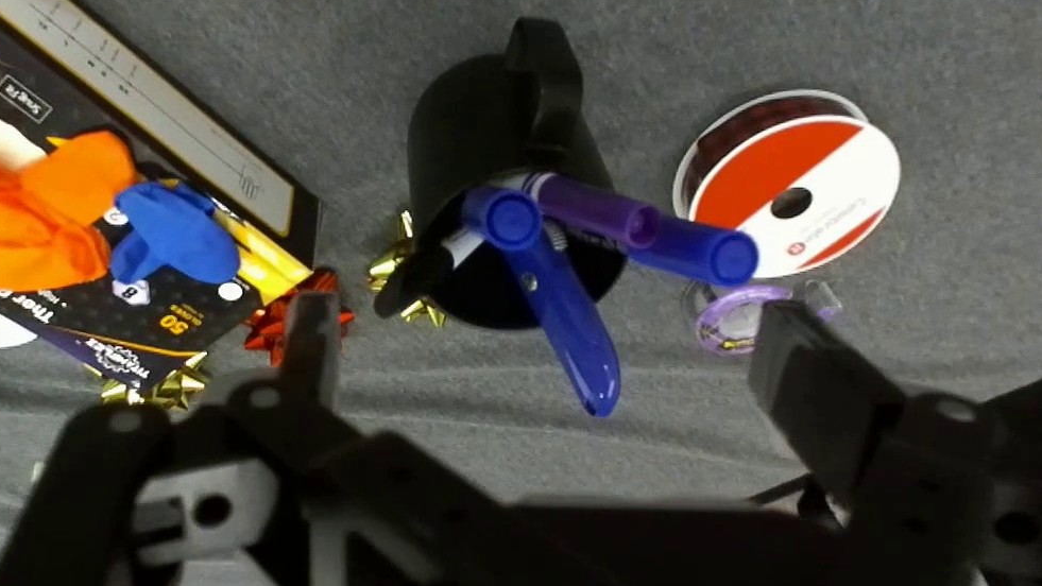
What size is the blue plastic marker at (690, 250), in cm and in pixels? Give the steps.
Actual size ~ 2.8 cm
Edges: (654, 242), (757, 265)
Size in pixels = sqrt((757 - 654)**2 + (265 - 242)**2) = 106 px
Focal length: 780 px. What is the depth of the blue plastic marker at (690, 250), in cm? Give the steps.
Distance from the camera = focal length * actual size / size in pixels = 780 * 2.8 / 106 = 20.6 cm
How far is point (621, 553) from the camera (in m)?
0.087
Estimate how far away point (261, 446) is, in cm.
10.5
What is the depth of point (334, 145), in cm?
39.6
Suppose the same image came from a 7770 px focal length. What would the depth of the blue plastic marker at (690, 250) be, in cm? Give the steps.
Distance from the camera = focal length * actual size / size in pixels = 7770 * 2.8 / 106 = 205.2 cm
